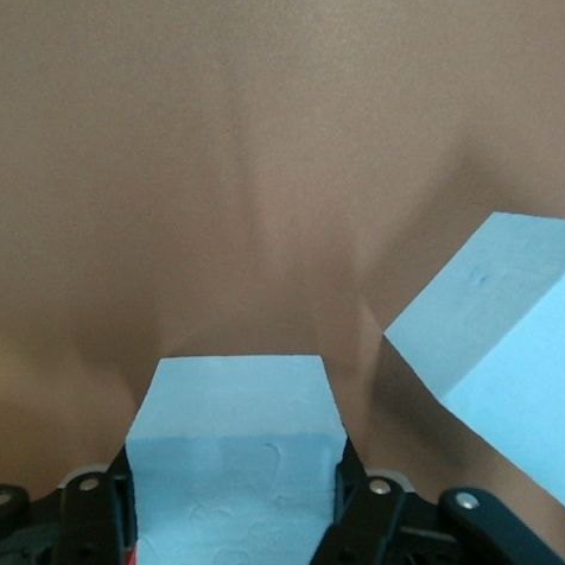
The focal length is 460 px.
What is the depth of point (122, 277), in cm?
17.0
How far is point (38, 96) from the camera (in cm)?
15.6
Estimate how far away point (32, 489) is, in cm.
18.8
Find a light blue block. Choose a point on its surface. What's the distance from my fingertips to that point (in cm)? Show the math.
Where the fingertips would meet: at (241, 459), depth ≈ 16.4 cm
Light blue block: at (236, 439), depth ≈ 12.3 cm
Ahead = object depth − fingertip depth = 12.3 − 16.4 = -4.1 cm
Right of the fingertips ≈ 0.1 cm
Down from the fingertips ≈ -2.1 cm
Distance = √(ahead² + right² + down²) = √((-4.1)² + 0.1² + (-2.1)²) = 4.6 cm
